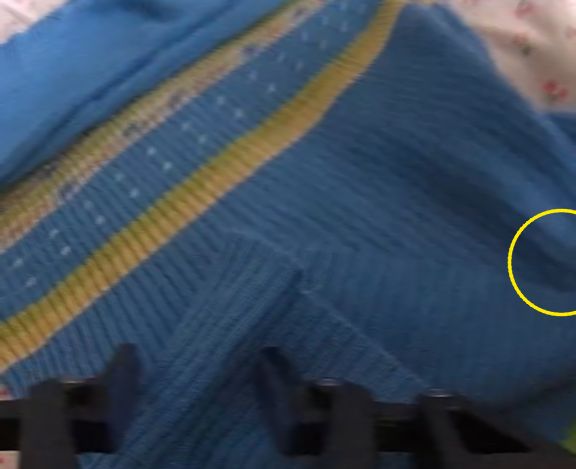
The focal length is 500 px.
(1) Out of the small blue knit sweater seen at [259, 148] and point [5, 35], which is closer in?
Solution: small blue knit sweater seen at [259, 148]
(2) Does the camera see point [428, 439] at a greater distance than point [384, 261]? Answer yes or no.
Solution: no
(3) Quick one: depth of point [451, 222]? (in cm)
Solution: 19.1
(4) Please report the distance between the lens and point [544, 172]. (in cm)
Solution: 18.5
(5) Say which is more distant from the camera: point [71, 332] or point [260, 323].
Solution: point [71, 332]
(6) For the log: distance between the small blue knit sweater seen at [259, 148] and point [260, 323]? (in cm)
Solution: 10.4
